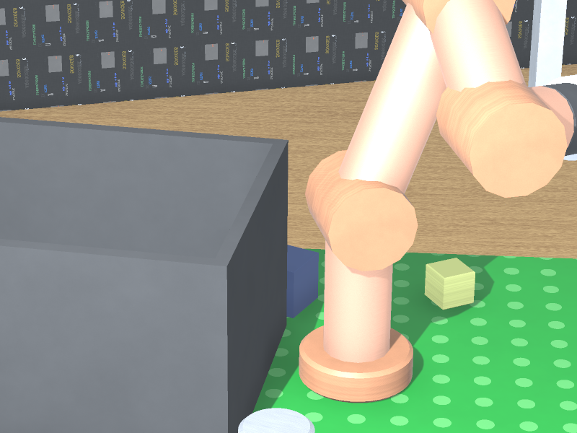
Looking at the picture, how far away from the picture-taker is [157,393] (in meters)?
1.62

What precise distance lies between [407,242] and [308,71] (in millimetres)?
3511

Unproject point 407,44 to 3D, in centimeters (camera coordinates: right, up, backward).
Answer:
(11.3, 16.3, -165.1)

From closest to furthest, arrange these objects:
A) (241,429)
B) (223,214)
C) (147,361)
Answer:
1. (241,429)
2. (147,361)
3. (223,214)

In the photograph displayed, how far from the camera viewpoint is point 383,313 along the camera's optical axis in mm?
1758

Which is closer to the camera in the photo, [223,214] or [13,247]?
[13,247]

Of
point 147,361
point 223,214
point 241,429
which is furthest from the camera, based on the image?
point 223,214

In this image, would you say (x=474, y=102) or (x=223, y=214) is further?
(x=223, y=214)

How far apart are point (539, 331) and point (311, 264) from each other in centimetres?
26.2

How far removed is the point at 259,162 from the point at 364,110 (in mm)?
168

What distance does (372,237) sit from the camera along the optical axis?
1.70 meters

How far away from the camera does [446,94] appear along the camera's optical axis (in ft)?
5.20

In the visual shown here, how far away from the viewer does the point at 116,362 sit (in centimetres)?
161.5

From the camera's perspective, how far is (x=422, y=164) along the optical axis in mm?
4681

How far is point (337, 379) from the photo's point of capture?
1755 mm

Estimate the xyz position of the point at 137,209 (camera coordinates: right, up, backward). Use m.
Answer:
(-0.162, 0.007, -1.871)

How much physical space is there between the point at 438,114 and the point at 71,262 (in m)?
0.36

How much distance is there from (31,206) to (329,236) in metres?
0.38

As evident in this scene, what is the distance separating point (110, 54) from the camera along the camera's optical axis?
501.1cm

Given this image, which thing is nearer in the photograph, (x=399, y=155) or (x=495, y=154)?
(x=495, y=154)

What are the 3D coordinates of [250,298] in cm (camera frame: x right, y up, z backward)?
(-3.6, -7.9, -168.2)

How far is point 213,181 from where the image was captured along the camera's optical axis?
72.44 inches

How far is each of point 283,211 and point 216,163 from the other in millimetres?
87
